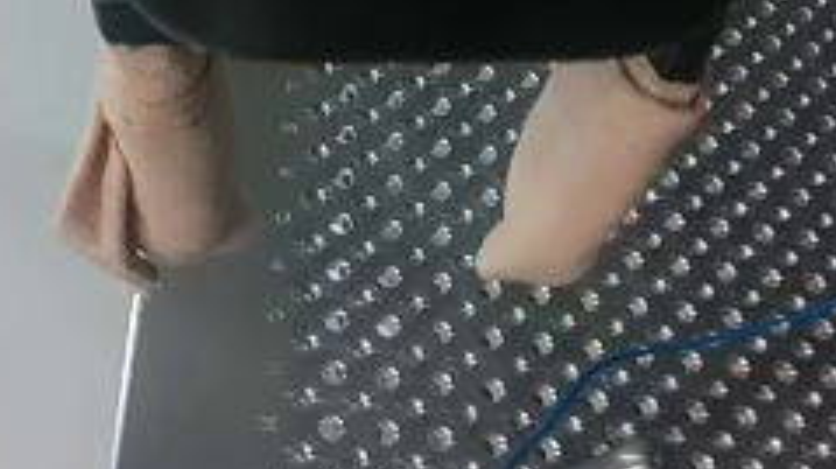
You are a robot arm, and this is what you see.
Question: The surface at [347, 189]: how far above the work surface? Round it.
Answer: 0 centimeters.

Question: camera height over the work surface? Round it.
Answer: 37 centimeters.

